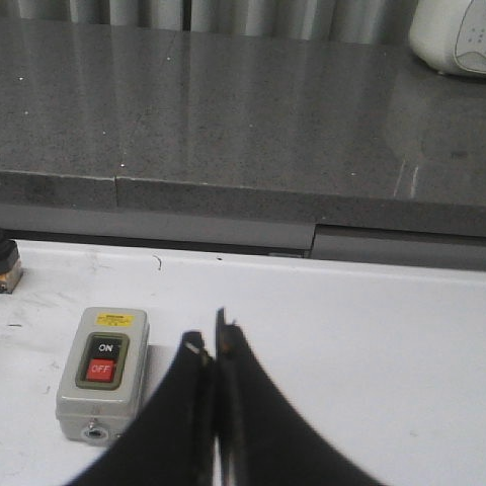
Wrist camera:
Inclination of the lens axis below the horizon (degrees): 37°
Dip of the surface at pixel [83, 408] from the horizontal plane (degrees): 81°
